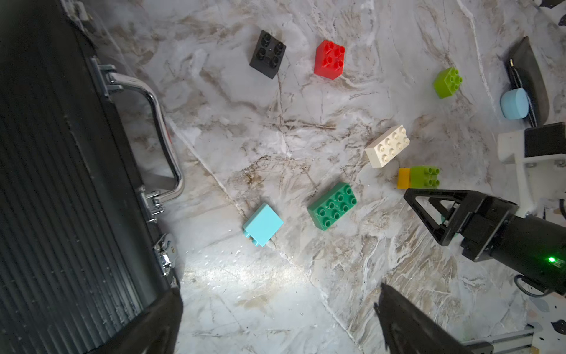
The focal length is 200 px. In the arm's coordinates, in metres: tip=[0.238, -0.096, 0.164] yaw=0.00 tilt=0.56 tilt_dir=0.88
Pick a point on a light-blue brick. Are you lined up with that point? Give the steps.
Light-blue brick: pixel (263, 225)
Spot straight below the gripper: (231, 223)
Offset right in the picture ≈ 0.035 m
Offset up in the picture ≈ -0.002 m
Picture right, in the arm's axes = (cos(yaw), sin(yaw)) = (cos(0.00), sin(0.00)) = (1.000, 0.000)
Picture up, in the arm's axes = (-sin(yaw), cos(yaw)) = (0.000, 1.000)
Move = offset right · picture right + offset up · picture up = 0.035 · (1.000, 0.000) + (-0.002) · (0.000, 1.000) = (0.035, -0.002) m
New position = tip + move = (0.238, -0.096) + (0.035, -0.002) = (0.273, -0.098) m
Length of the move = √(0.035² + (-0.002)²) = 0.035 m
Lined up (within 0.02 m)? 0.035 ≥ 0.02, so no
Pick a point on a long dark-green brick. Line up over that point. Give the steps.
Long dark-green brick: pixel (332, 205)
Spot straight below the gripper: (231, 223)
Offset right in the picture ≈ 0.127 m
Offset up in the picture ≈ 0.016 m
Picture right, in the arm's axes = (cos(yaw), sin(yaw)) = (cos(0.00), sin(0.00)) = (1.000, 0.000)
Picture up, in the arm's axes = (-sin(yaw), cos(yaw)) = (0.000, 1.000)
Move = offset right · picture right + offset up · picture up = 0.127 · (1.000, 0.000) + 0.016 · (0.000, 1.000) = (0.127, 0.016) m
New position = tip + move = (0.238, -0.096) + (0.127, 0.016) = (0.365, -0.080) m
Length of the move = √(0.127² + 0.016²) = 0.128 m
Lined up before the move (within 0.02 m)? 0.128 ≥ 0.02, so no
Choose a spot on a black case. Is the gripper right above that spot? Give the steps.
Black case: pixel (61, 183)
Spot straight below the gripper: (231, 223)
Offset right in the picture ≈ -0.122 m
Offset up in the picture ≈ 0.050 m
Picture right, in the arm's axes = (cos(yaw), sin(yaw)) = (cos(0.00), sin(0.00)) = (1.000, 0.000)
Picture up, in the arm's axes = (-sin(yaw), cos(yaw)) = (0.000, 1.000)
Move = offset right · picture right + offset up · picture up = -0.122 · (1.000, 0.000) + 0.050 · (0.000, 1.000) = (-0.122, 0.050) m
New position = tip + move = (0.238, -0.096) + (-0.122, 0.050) = (0.116, -0.046) m
Length of the move = √((-0.122)² + 0.050²) = 0.132 m
Lined up (within 0.02 m)? 0.132 ≥ 0.02, so no
